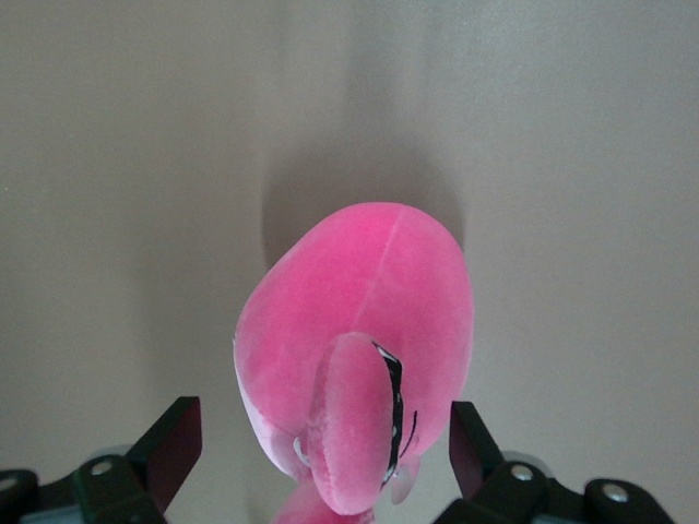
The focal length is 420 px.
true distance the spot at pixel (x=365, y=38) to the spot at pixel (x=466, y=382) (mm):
273
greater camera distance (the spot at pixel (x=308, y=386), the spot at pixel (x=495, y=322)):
spot at pixel (x=495, y=322)
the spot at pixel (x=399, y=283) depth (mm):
219
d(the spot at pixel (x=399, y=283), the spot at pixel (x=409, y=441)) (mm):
80
